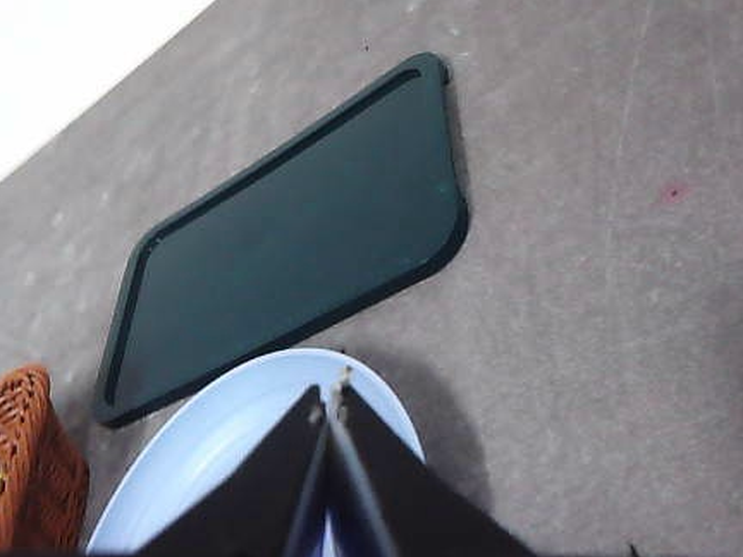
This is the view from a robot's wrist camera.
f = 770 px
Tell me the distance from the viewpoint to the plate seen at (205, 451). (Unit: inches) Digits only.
15.0
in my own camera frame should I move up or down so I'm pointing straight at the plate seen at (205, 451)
down
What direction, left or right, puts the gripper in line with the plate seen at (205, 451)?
left
